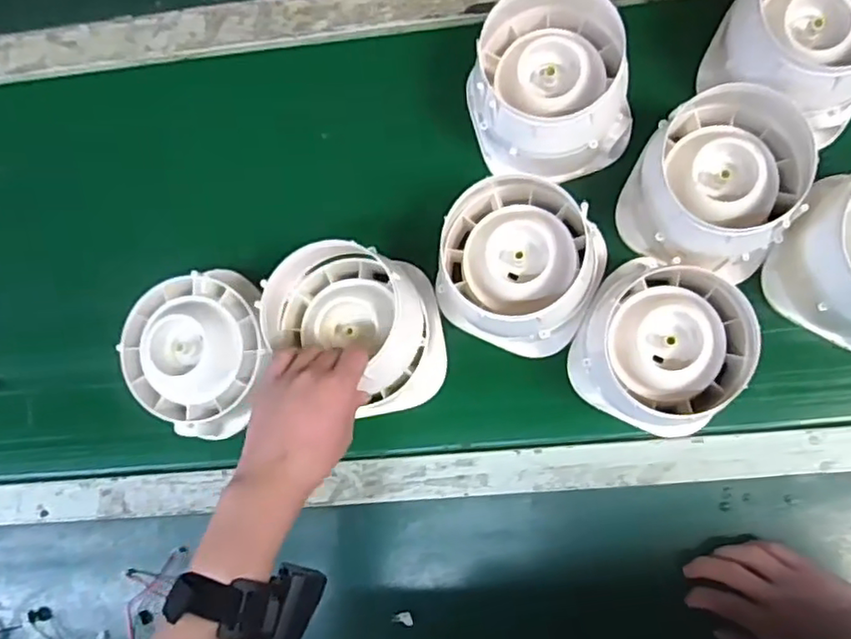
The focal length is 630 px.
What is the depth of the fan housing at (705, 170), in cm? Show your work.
Endpoints: (761, 85), (669, 262)
Actual span ≈ 16.7 cm
Span in pixels = √((761 - 669)² + (262 - 85)²) = 199 px
Distance = focal length × actual span / span in pixels = 630 × 16.7 / 199 = 52.9 cm
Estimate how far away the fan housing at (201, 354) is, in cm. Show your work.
Endpoints: (196, 270), (196, 438)
Actual span ≈ 15.2 cm
Span in pixels = 438 - 270 = 168 px
Distance = focal length × actual span / span in pixels = 630 × 15.2 / 168 = 57.0 cm
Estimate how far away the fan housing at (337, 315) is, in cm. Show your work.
Endpoints: (260, 328), (442, 328)
Actual span ≈ 15.7 cm
Span in pixels = 442 - 260 = 182 px
Distance = focal length × actual span / span in pixels = 630 × 15.7 / 182 = 54.3 cm
